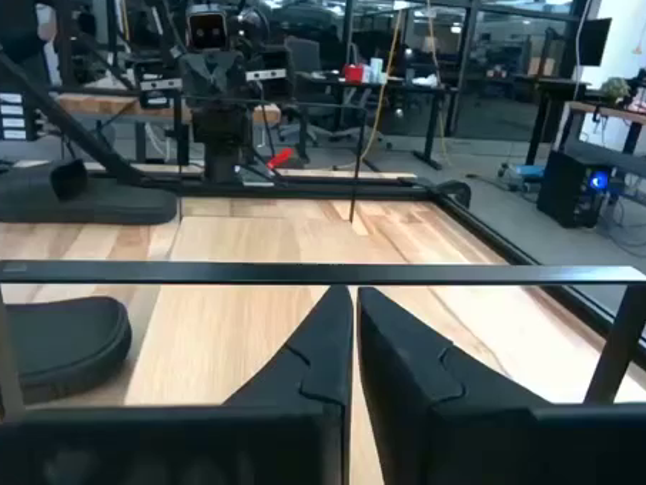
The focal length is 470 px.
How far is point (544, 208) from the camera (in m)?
3.699
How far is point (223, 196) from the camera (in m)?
0.747
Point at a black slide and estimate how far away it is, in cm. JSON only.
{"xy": [44, 193], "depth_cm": 57.8}
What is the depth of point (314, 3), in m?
4.586
